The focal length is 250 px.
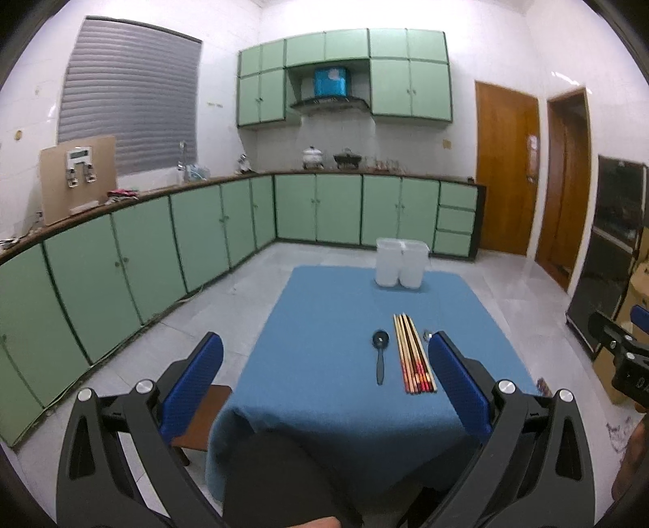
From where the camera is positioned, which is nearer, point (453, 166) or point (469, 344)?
point (469, 344)

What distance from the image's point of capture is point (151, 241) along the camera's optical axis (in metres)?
1.213

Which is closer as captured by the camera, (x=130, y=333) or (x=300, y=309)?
(x=300, y=309)

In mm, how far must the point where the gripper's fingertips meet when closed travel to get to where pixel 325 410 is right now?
293

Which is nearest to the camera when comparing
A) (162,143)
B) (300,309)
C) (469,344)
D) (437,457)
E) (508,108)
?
(437,457)

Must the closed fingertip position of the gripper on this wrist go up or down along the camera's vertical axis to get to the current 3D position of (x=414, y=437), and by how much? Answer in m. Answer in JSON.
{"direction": "down", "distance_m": 0.239}

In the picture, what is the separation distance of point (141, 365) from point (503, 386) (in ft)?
4.690

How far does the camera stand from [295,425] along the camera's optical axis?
0.335 metres

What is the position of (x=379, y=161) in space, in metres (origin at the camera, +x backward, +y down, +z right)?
(-2.347, -1.067, 0.546)

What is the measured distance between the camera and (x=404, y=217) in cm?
228.8

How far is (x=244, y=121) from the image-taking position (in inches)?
95.99

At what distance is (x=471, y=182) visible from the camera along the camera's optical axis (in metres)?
1.996

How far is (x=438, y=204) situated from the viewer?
2.133 m

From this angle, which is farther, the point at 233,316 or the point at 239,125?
the point at 239,125

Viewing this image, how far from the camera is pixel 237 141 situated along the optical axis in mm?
2566

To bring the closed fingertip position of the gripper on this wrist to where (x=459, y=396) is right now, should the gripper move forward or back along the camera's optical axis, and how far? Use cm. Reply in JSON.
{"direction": "back", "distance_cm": 5.1}

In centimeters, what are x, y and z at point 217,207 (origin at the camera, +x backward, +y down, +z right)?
(-174.0, -44.9, -83.3)

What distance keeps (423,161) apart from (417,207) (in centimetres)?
72.6

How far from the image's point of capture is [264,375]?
1.366 ft

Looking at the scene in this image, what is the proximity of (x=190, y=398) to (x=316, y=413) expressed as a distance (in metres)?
0.324

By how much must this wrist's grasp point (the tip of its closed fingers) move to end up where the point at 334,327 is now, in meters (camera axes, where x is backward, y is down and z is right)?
(-0.428, 0.104, 0.020)

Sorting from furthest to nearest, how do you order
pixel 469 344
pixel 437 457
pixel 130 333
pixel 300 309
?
pixel 130 333, pixel 300 309, pixel 469 344, pixel 437 457

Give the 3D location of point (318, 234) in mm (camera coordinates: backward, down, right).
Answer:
(-2629, -330, -81)

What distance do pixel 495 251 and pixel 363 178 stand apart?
189.1 cm

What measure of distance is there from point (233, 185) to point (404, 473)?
6.881ft

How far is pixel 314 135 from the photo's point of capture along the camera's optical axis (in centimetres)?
272.3

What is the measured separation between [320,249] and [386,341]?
2.099m
